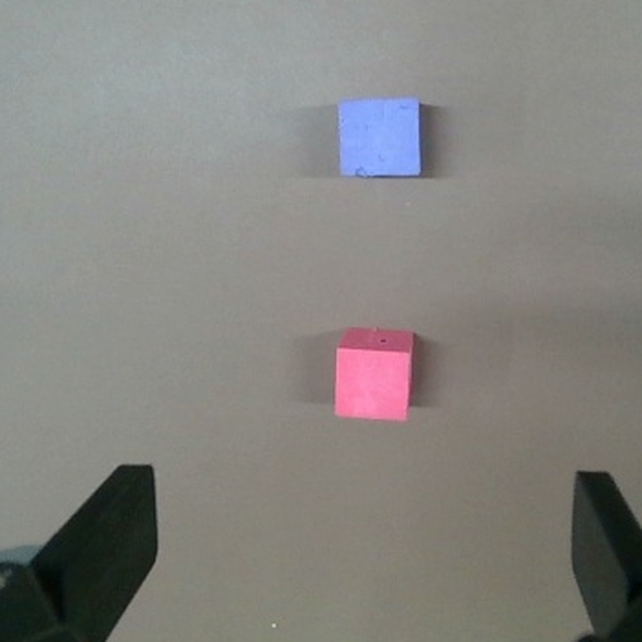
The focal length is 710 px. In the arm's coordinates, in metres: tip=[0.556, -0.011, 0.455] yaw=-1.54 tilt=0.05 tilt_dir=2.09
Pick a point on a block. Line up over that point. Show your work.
Block: pixel (374, 359)
Spot straight below the gripper: (422, 256)
Error right in the image ≈ -0.038 m
Error up in the image ≈ -0.077 m
Image right, in the arm's axes = (cos(yaw), sin(yaw)) = (cos(-1.54), sin(-1.54)) = (0.031, -1.000)
Image up, in the arm's axes = (-sin(yaw), cos(yaw)) = (1.000, 0.031)
Move = error right × image right + error up × image up = -0.038 × (0.031, -1.000) + (-0.077) × (1.000, 0.031) = (-0.078, 0.036) m
Target = tip + move = (0.556, -0.011) + (-0.078, 0.036) = (0.478, 0.025) m
Length of the move = √((-0.078)² + 0.036²) = 0.086 m
Lined up already (within 0.02 m)? 0.086 ≥ 0.02, so no
